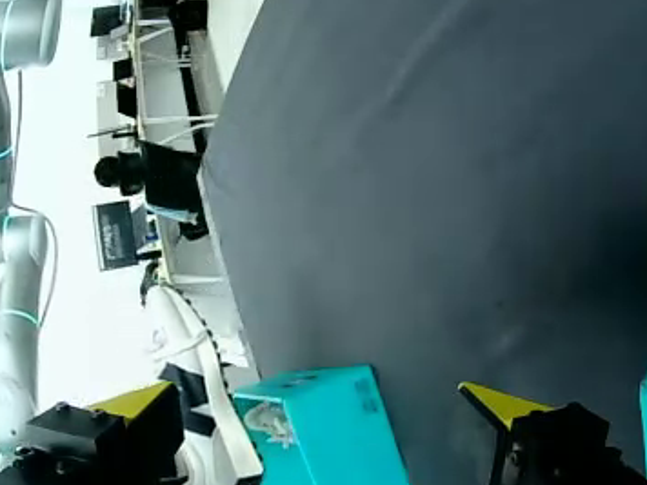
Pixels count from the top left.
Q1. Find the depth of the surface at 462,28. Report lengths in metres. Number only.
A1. 0.300

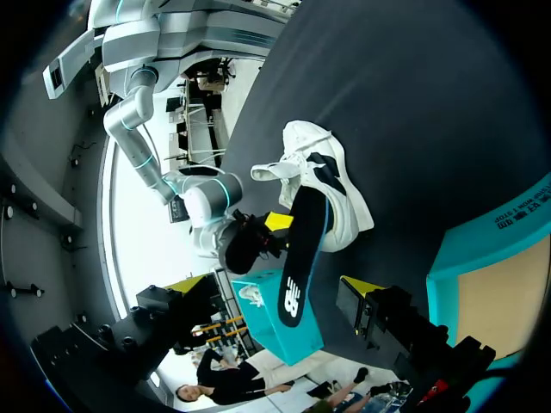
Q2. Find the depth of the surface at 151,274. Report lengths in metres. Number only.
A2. 2.520

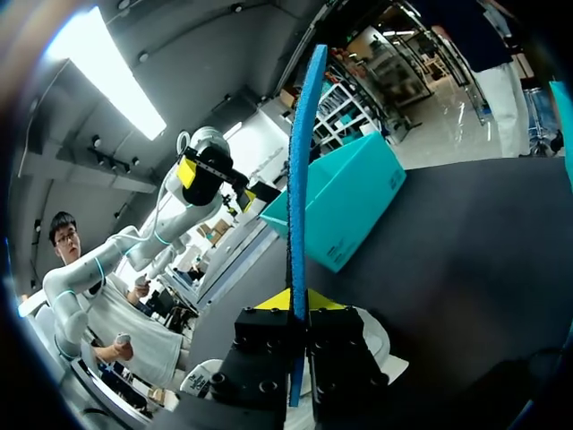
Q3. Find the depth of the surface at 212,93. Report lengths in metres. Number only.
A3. 3.290

